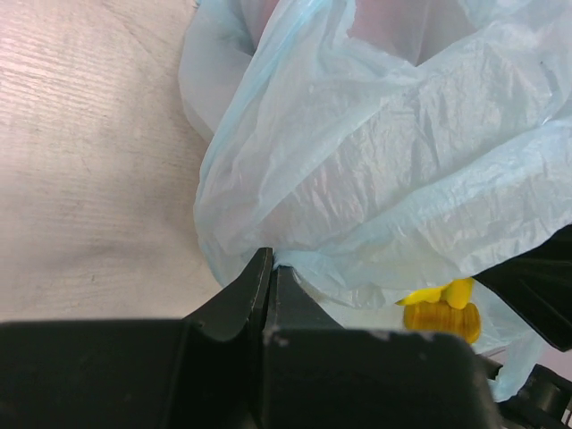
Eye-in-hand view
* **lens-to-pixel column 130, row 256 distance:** 8 inches
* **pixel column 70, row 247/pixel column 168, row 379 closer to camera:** pixel column 168, row 379
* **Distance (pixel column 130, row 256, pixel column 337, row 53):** 6 inches
